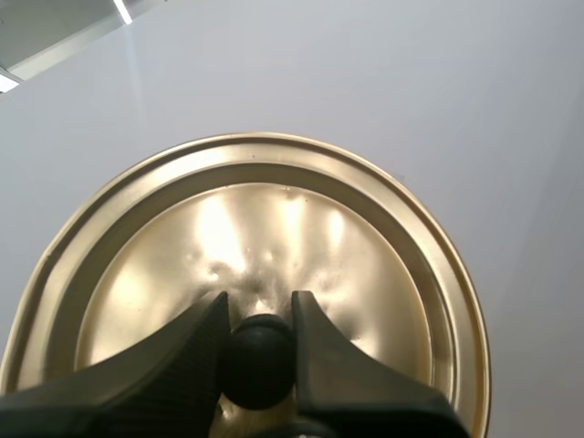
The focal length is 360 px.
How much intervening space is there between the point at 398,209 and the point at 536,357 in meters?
0.485

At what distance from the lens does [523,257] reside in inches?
17.73

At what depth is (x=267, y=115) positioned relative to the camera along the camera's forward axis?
0.414 m

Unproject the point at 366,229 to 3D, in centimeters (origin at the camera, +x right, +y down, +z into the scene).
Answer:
(2.8, 0.6, 14.5)

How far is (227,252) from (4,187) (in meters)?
0.376

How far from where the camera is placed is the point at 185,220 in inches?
5.65

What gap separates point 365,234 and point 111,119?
36.6cm

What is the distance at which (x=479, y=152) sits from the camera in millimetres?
421

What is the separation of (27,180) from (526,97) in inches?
23.05

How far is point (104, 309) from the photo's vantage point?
138 millimetres

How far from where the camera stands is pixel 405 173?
1.366 ft

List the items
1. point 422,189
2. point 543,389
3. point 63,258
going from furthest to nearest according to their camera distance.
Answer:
point 543,389
point 422,189
point 63,258

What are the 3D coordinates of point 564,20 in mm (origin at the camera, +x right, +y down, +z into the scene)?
(341, -247, 450)

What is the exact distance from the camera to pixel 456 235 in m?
0.423

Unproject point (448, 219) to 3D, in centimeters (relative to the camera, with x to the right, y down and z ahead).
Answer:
(17.9, 0.6, 41.8)

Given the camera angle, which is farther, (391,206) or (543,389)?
(543,389)

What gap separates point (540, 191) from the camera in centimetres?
44.3

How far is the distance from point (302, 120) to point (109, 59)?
9.27 inches

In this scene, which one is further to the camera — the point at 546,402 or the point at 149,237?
the point at 546,402

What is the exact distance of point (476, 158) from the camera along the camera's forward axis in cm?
42.0

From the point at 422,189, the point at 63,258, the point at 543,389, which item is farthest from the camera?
the point at 543,389

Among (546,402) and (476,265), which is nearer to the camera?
(476,265)

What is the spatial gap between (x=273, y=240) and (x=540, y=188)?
43.8 cm
